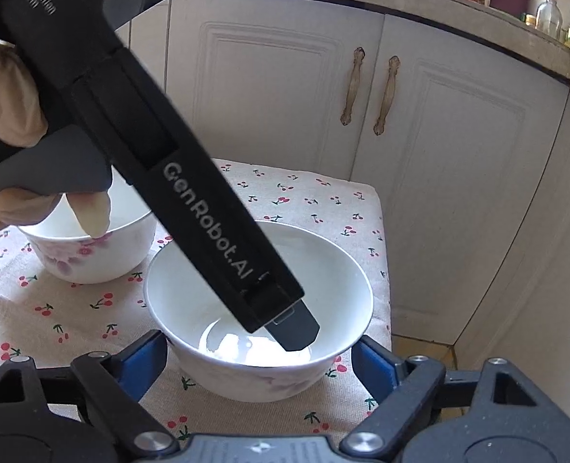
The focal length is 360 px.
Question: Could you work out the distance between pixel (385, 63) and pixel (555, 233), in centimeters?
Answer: About 41.7 centimetres

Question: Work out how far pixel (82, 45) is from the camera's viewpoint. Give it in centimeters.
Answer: About 7.5 centimetres

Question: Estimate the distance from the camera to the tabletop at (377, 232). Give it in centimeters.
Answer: About 32.5 centimetres

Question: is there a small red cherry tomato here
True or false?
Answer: False

